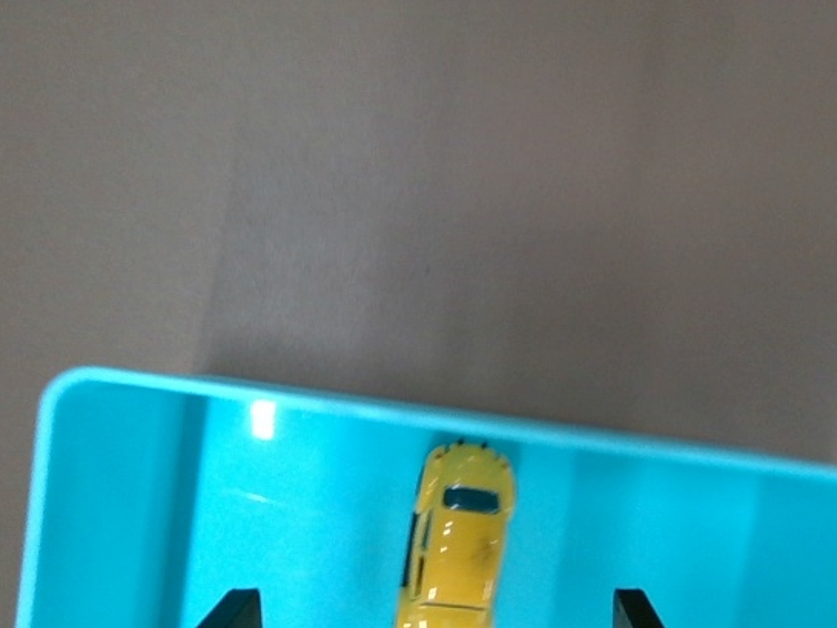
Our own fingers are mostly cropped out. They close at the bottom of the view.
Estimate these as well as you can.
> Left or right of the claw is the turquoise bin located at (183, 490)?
Left!
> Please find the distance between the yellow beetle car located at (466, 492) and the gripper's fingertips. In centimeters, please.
About 9.2 centimeters straight-line.
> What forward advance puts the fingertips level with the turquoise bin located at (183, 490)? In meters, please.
It's 0.113 meters.
